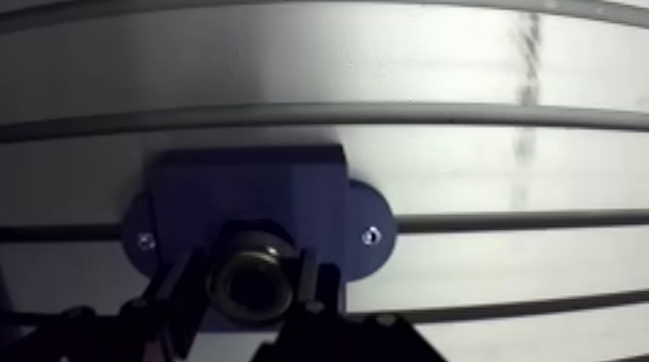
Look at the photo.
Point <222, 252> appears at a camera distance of 174 millimeters.
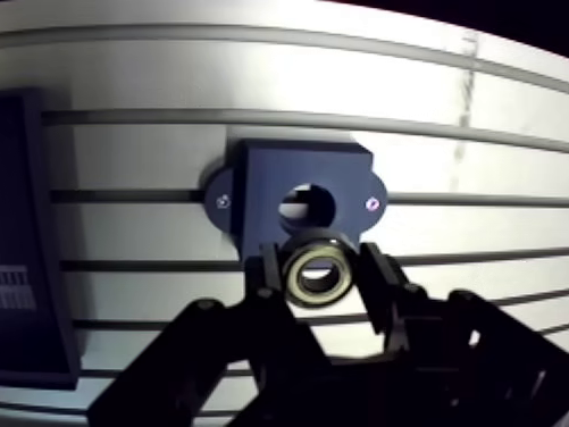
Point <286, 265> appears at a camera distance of 173 millimeters.
